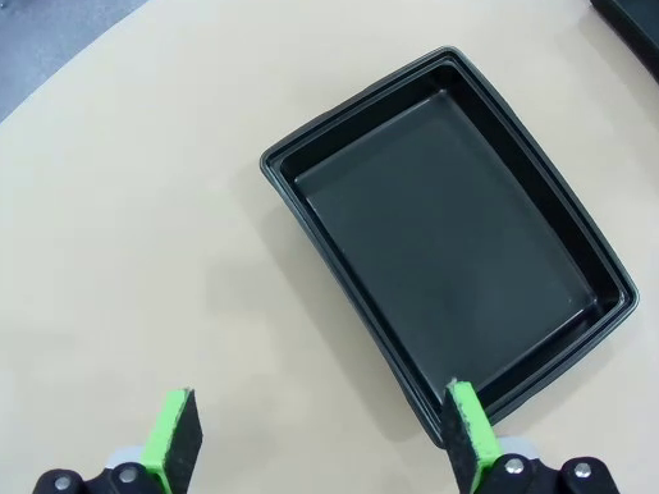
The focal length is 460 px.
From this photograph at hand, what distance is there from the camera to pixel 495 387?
9.28 inches

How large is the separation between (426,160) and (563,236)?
95 mm

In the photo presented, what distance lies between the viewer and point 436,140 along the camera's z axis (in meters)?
0.275

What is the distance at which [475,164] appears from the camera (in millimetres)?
270

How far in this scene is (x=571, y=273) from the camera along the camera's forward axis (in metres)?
0.251

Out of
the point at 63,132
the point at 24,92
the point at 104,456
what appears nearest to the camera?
the point at 104,456

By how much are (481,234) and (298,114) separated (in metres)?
0.137

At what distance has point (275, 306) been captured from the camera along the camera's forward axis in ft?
0.880

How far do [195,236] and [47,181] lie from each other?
139 mm

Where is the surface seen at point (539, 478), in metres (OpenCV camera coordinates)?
(0.051, 0.055, 0.093)

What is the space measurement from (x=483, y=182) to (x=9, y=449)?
1.277ft

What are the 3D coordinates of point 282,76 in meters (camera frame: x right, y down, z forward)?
(-0.032, -0.115, 0.297)

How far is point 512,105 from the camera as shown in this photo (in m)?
0.276

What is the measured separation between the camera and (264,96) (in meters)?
0.295

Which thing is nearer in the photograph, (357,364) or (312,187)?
(357,364)

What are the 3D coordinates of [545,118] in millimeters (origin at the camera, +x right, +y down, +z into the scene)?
(142, -84, 272)

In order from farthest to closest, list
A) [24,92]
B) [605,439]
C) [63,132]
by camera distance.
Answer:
1. [24,92]
2. [63,132]
3. [605,439]

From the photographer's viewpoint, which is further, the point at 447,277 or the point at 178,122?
the point at 178,122

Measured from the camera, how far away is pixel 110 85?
0.314m

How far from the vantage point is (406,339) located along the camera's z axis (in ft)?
0.835

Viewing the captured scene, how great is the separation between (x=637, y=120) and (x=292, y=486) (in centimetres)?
33.1

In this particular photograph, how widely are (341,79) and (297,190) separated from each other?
0.083m

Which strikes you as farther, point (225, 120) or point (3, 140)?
point (3, 140)
